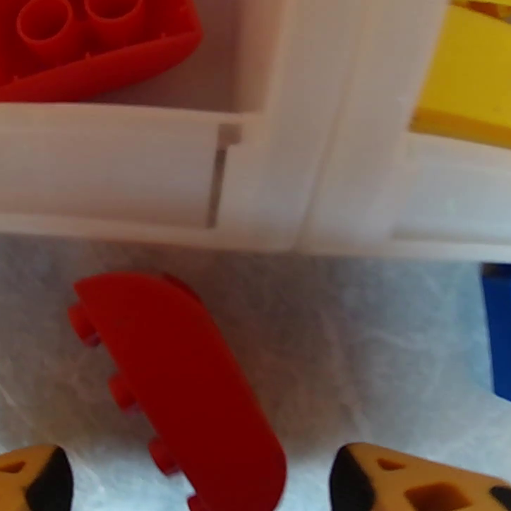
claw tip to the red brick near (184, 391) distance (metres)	0.019
